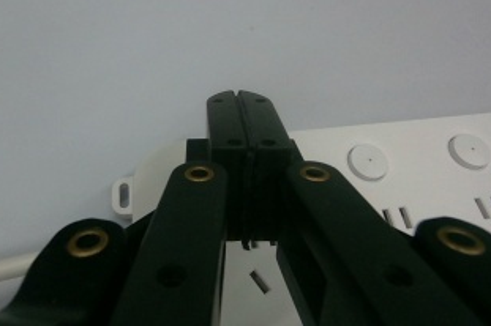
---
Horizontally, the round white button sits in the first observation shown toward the right.
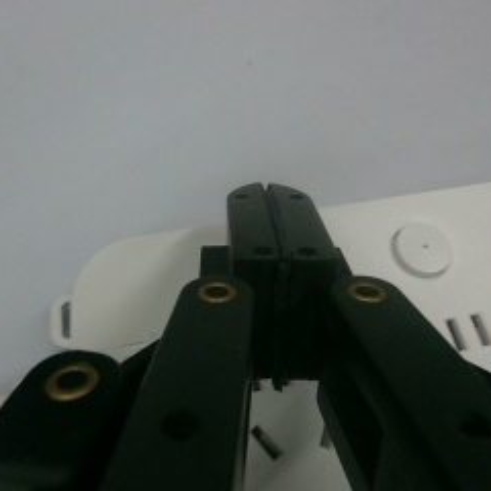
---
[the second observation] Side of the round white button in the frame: right.
